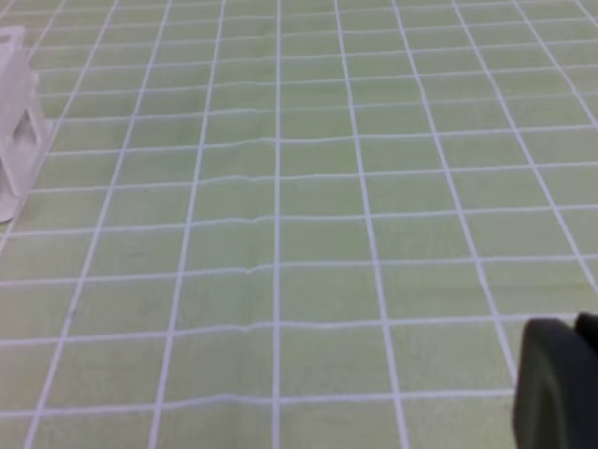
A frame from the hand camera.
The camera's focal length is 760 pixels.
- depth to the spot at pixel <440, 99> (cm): 49
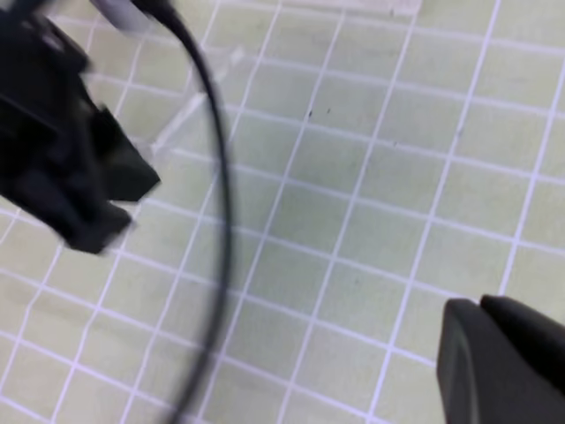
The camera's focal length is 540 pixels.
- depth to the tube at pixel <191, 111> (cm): 38
